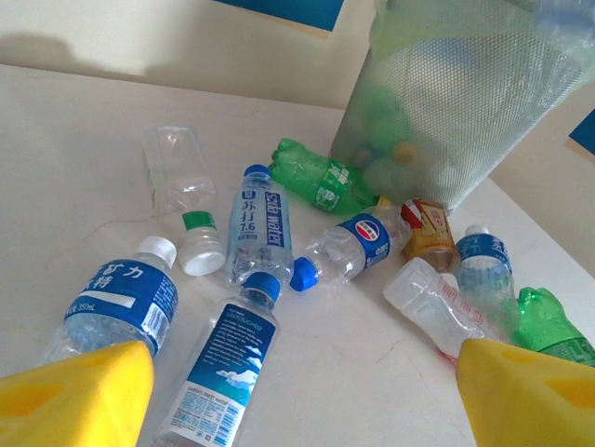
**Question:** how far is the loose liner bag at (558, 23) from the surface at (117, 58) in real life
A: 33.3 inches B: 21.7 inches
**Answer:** B

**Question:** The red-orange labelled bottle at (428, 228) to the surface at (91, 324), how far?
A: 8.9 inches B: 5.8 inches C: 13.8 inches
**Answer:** C

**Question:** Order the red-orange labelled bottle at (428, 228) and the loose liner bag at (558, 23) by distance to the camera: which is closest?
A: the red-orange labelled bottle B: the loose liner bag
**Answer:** B

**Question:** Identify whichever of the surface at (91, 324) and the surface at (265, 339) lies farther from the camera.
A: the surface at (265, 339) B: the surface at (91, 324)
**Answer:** A

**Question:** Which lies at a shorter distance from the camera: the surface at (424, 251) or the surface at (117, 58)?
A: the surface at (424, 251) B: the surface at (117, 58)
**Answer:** A

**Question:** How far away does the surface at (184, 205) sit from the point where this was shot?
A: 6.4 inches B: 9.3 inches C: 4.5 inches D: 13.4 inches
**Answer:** D

